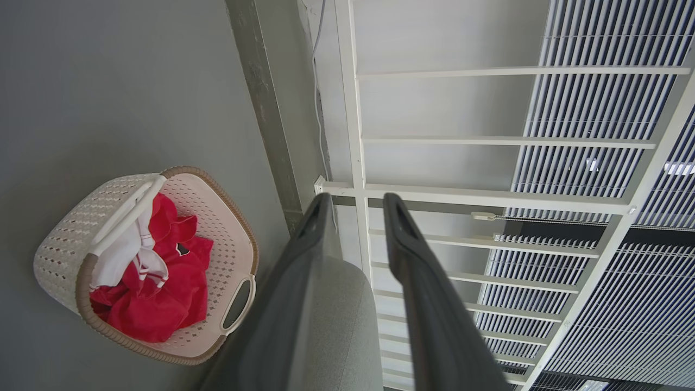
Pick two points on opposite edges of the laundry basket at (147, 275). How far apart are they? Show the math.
Physical size: about 22.6 cm
Opposite edges: (99, 332), (221, 189)
Size in pixels = sqrt((221 - 99)^2 + (332 - 189)^2) = 188 px
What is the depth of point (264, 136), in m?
0.750
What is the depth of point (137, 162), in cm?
42.5
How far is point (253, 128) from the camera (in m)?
0.719
